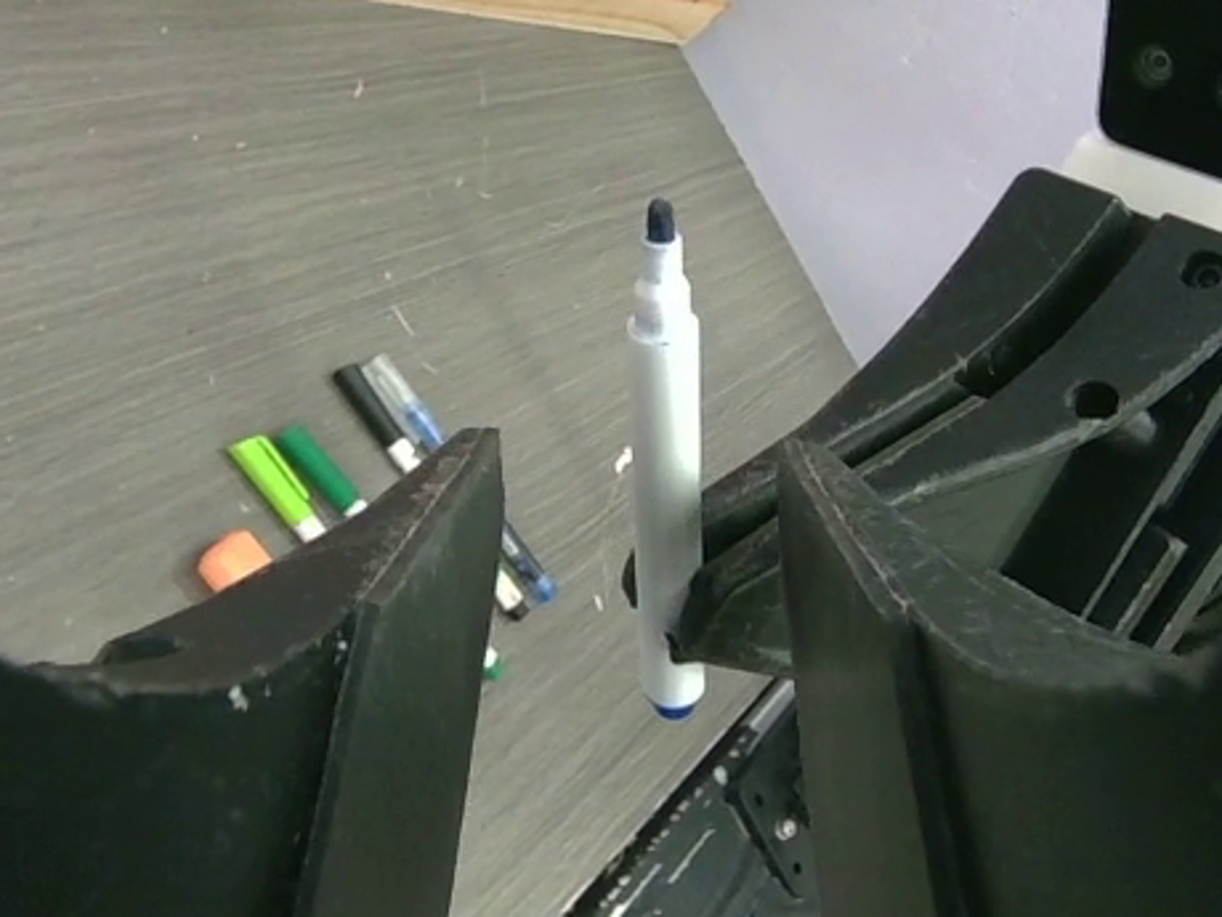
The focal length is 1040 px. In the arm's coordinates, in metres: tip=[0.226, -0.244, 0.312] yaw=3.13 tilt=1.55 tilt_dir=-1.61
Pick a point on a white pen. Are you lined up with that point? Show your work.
White pen: at (665, 325)
Where the gripper would land if it went straight down: (4, 811)
Error right in the picture ≈ -0.018 m (as if seen from straight overhead; perspective puts the point's pixel right of the landing spot)
Error up in the picture ≈ 0.000 m
Picture right, in the arm's axes = (cos(yaw), sin(yaw)) = (cos(3.13), sin(3.13)) = (-1.000, 0.012)
Picture up, in the arm's axes = (-sin(yaw), cos(yaw)) = (-0.012, -1.000)
Move = error right * picture right + error up * picture up = -0.018 * (-1.000, 0.012) + 0.000 * (-0.012, -1.000) = (0.018, 0.000) m
New position = tip + move = (0.226, -0.244) + (0.018, 0.000) = (0.244, -0.244) m
Length of the move = sqrt(0.018^2 + 0.000^2) = 0.018 m
Lined up (within 0.02 m)? 0.018 < 0.02, so yes
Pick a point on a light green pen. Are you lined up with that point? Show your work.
Light green pen: at (259, 458)
Where the gripper would land if it went straight down: (4, 811)
Error right in the picture ≈ 0.044 m
Error up in the picture ≈ 0.139 m
Picture right, in the arm's axes = (cos(yaw), sin(yaw)) = (cos(3.13), sin(3.13)) = (-1.000, 0.012)
Picture up, in the arm's axes = (-sin(yaw), cos(yaw)) = (-0.012, -1.000)
Move = error right * picture right + error up * picture up = 0.044 * (-1.000, 0.012) + 0.139 * (-0.012, -1.000) = (-0.046, -0.138) m
New position = tip + move = (0.226, -0.244) + (-0.046, -0.138) = (0.180, -0.382) m
Length of the move = sqrt((-0.046)^2 + (-0.138)^2) = 0.145 m
Lined up (within 0.02 m)? 0.145 >= 0.02, so no
